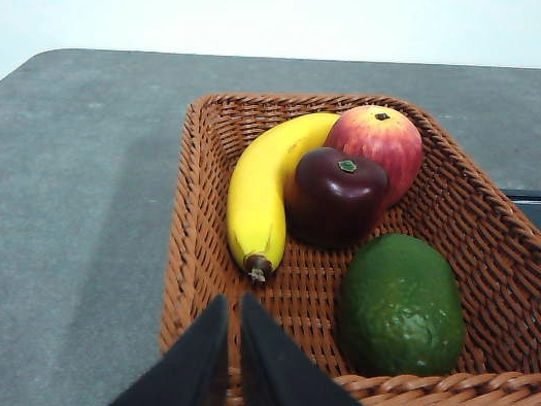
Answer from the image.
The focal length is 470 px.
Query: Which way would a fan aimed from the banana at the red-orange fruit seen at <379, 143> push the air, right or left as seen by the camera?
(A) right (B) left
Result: A
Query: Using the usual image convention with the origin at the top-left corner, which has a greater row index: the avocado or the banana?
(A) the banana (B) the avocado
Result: B
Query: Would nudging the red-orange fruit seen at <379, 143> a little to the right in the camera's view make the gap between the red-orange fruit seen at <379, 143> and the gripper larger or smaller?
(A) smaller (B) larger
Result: B
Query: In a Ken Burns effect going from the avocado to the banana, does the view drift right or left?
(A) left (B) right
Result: A
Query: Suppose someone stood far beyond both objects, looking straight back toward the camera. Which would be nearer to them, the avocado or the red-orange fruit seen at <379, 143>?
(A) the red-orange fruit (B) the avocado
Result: A
